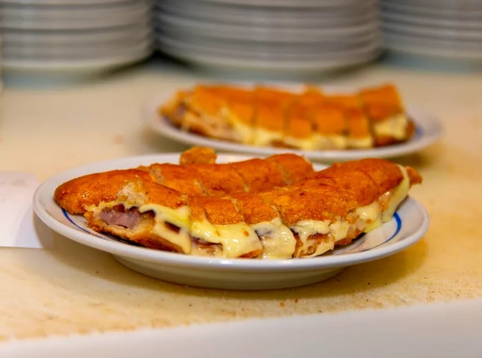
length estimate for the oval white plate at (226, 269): 24 centimetres
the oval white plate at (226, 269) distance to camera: 73 centimetres
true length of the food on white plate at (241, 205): 24 centimetres
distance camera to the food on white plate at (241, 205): 77 centimetres
